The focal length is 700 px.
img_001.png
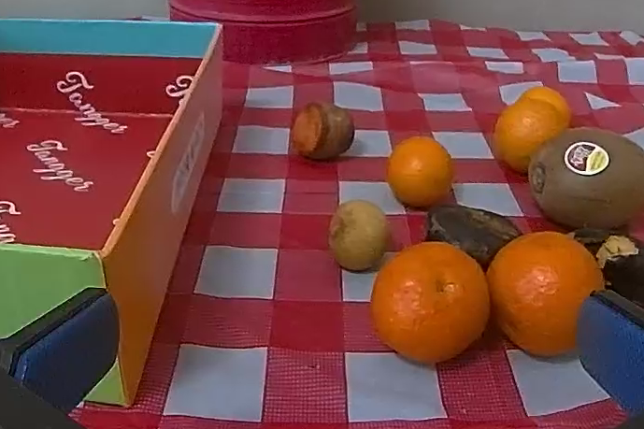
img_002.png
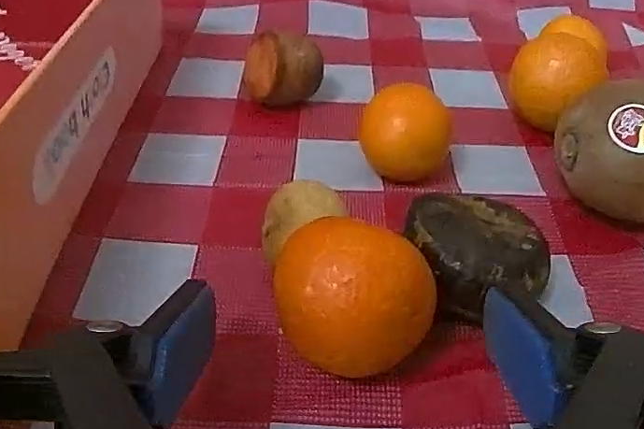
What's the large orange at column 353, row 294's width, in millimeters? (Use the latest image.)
36 millimeters.
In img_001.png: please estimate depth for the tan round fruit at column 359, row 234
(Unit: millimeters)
262 millimeters.
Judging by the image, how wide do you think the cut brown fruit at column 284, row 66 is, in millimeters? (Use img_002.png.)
31 millimeters.
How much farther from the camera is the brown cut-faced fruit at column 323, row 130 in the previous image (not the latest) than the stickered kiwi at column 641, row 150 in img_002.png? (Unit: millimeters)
152 millimeters.
